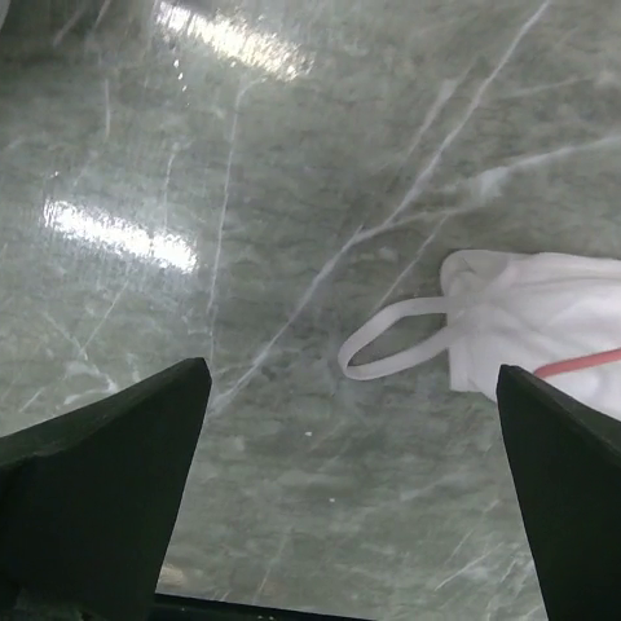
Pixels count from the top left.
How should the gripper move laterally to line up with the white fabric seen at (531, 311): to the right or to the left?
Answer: right
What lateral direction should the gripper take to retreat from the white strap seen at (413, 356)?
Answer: left
